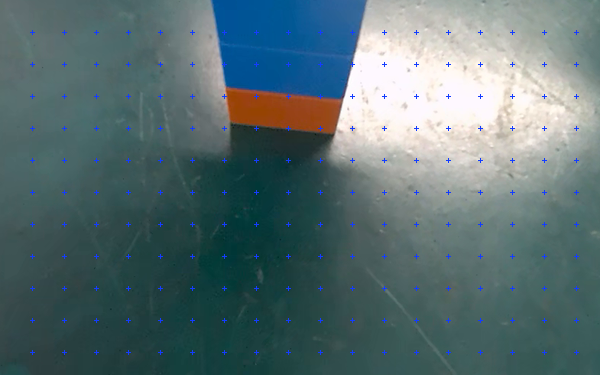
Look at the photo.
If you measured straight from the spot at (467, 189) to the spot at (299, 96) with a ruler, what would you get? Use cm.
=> 5.7 cm.
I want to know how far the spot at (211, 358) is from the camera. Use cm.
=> 13.5 cm.
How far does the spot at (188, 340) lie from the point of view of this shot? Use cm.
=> 13.6 cm.
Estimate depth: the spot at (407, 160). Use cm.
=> 15.3 cm.
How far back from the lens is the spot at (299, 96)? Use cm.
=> 13.7 cm.
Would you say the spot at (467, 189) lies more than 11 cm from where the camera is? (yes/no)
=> Yes.
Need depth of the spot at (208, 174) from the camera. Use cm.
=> 15.0 cm.
